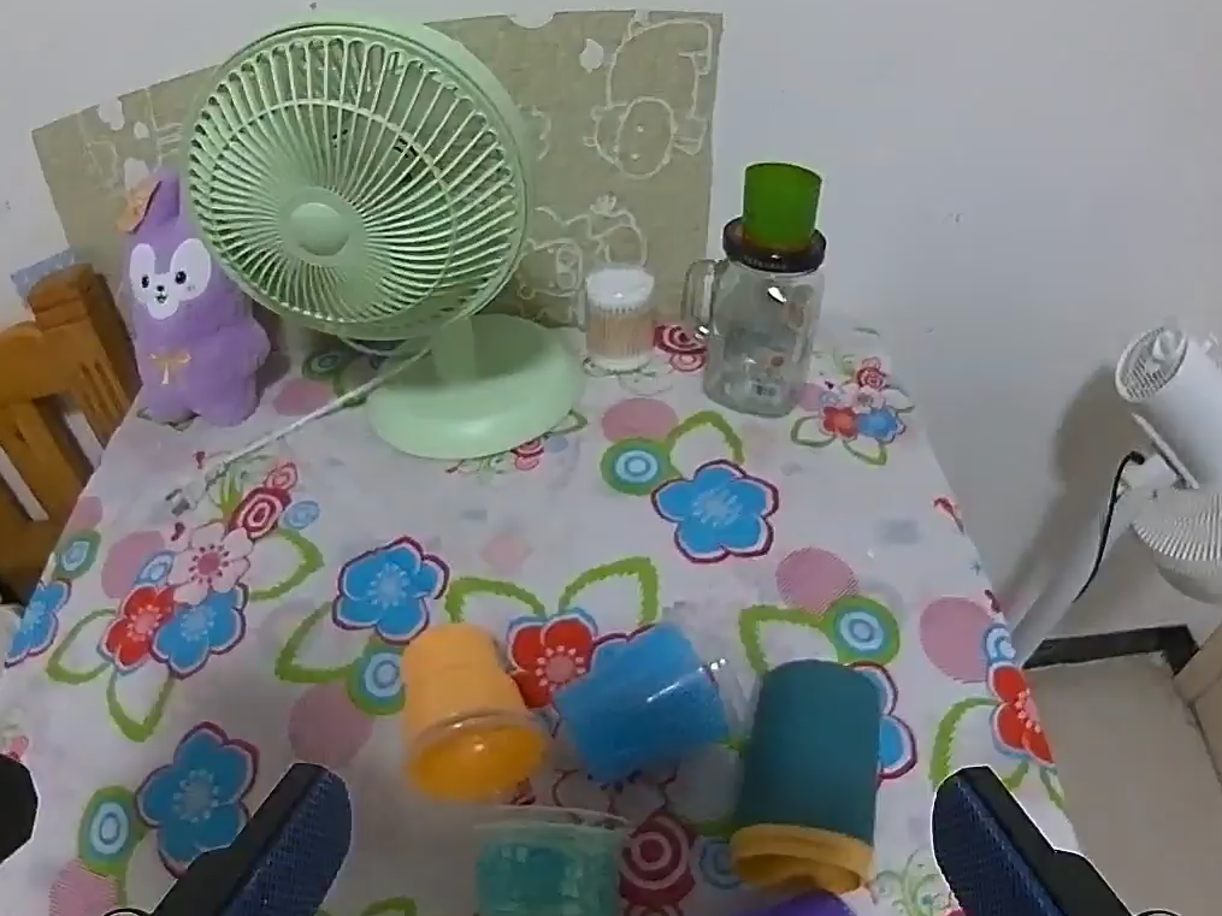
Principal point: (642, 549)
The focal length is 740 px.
What translation vector, in cm, points from the camera to the green desk fan? Axes: x right, y up, z backward. -> (-14.3, 20.0, -31.5)
Express the location of the purple plush rabbit relative to the camera as a 3D vector in cm, with the axes being x right, y up, z backward. -> (-35.8, 18.2, -50.9)
where is the orange cup relative to the camera? answer as x, y, z in cm, using x right, y up, z backward. -> (-8.0, -8.5, -35.0)
